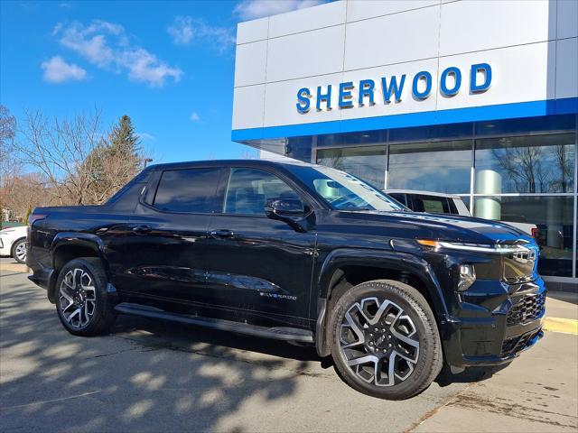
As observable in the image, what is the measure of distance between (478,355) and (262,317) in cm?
169

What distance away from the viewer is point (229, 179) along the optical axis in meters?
4.75

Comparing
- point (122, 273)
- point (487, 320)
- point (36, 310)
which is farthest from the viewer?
point (36, 310)

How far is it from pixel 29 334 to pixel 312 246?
358cm

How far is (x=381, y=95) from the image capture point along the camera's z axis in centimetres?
1205

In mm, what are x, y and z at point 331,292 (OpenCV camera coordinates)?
(343, 611, 4027)

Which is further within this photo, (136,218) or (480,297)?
(136,218)

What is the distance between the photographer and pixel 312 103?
13.1 metres

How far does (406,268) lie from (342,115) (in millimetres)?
9527

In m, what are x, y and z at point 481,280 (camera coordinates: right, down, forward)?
(1.32, 0.44, 3.44)

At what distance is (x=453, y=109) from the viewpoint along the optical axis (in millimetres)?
11070

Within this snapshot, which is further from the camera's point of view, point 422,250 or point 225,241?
point 225,241

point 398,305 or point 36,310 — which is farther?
point 36,310

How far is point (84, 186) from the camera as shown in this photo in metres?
18.2

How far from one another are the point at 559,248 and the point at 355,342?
980 centimetres

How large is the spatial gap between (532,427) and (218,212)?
2978 millimetres

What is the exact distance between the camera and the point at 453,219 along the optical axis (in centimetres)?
397

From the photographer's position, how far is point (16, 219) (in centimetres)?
6006

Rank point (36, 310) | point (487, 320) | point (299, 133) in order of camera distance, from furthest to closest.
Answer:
point (299, 133) → point (36, 310) → point (487, 320)

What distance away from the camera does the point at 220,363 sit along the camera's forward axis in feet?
14.8

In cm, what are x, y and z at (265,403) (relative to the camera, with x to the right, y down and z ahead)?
(-17, 134, 361)

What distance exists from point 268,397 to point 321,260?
1.10m

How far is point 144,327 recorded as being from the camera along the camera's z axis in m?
5.95
